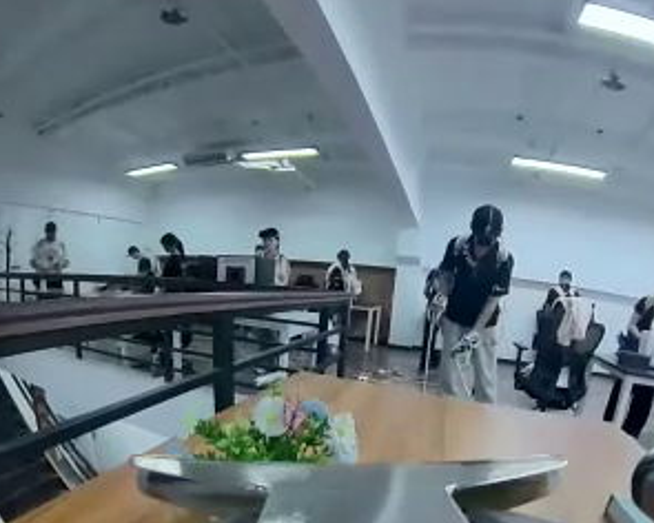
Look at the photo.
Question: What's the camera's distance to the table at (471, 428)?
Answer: 63.8 cm

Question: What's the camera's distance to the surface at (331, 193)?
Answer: 528.1 cm

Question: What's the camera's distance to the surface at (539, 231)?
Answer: 441.1 cm

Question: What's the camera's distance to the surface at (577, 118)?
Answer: 331.7 cm

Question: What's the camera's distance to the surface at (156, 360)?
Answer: 299.2 cm

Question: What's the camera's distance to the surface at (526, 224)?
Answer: 447.5 cm

